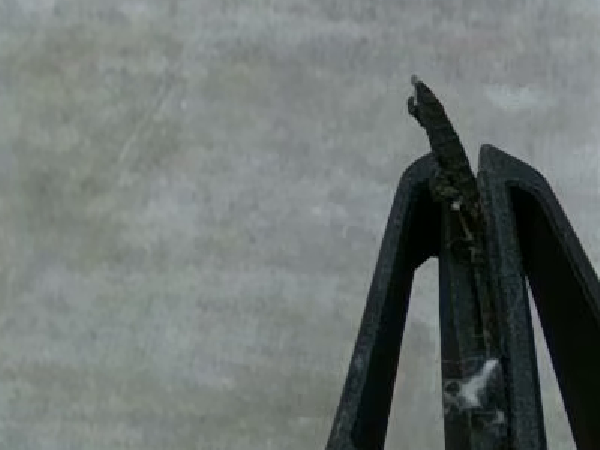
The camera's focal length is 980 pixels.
How long would a straight line from the surface at (285,269) to the surface at (480,60) be?
Answer:
12.0 inches
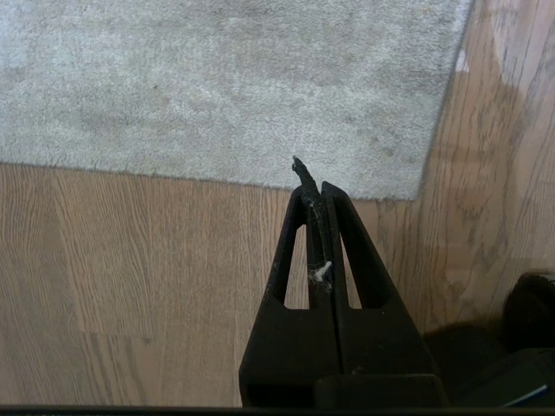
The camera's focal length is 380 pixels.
How long would a straight line from the surface at (200,398) to the surface at (421,171) be?
Answer:
21.0 inches
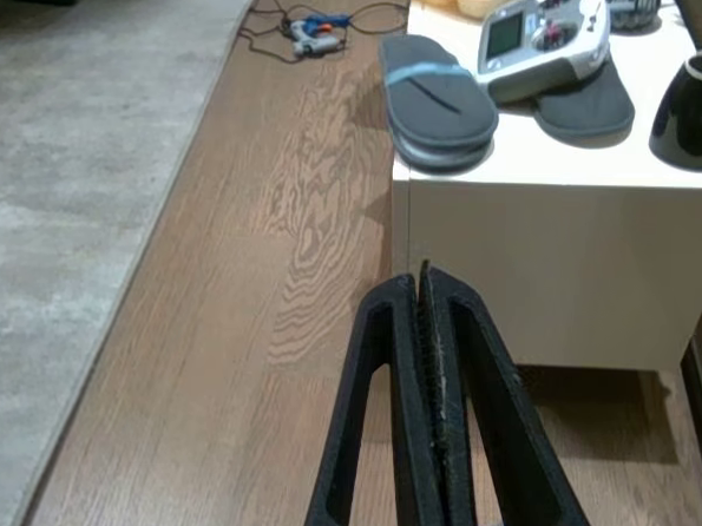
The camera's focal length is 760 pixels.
How long would a straight line from the surface at (155,48) to the surface at (575,51) be?
Answer:
51.7 inches
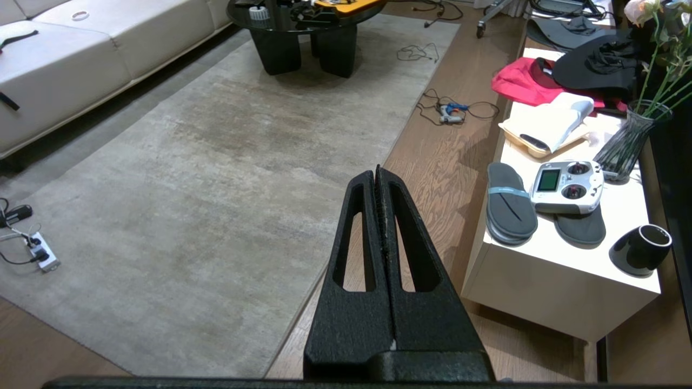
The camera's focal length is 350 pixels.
How long would a straight line from the surface at (56,188) to the surface at (418,194) be?
Answer:
66.0 inches
